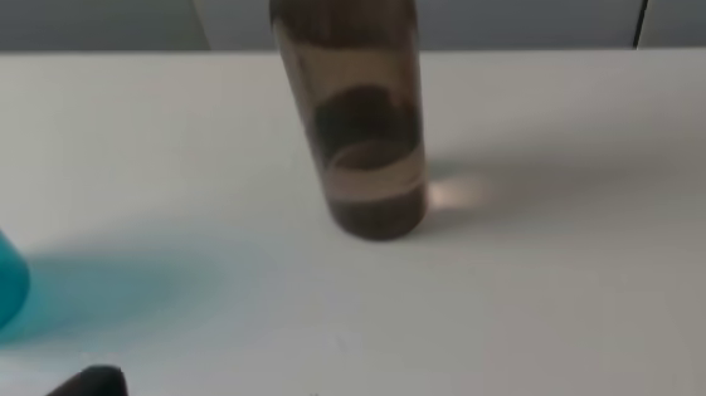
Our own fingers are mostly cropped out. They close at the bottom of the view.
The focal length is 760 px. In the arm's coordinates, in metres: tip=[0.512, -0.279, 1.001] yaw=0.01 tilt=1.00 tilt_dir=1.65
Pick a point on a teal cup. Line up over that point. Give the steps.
Teal cup: pixel (10, 280)
Where the gripper would land: below the image
Offset right in the image ~ -0.236 m
Offset up in the image ~ 0.161 m
Image right, in the arm's axes = (cos(yaw), sin(yaw)) = (cos(0.01), sin(0.01)) = (1.000, 0.010)
Image up, in the arm's axes = (-sin(yaw), cos(yaw)) = (-0.010, 1.000)
Move = offset right * image right + offset up * image up = -0.236 * (1.000, 0.010) + 0.161 * (-0.010, 1.000) = (-0.238, 0.159) m
New position = tip + move = (0.512, -0.279) + (-0.238, 0.159) = (0.274, -0.120) m
Distance to move = sqrt((-0.238)**2 + 0.159**2) = 0.286 m
Lined up to begin with (within 0.02 m)? 0.286 >= 0.02, so no
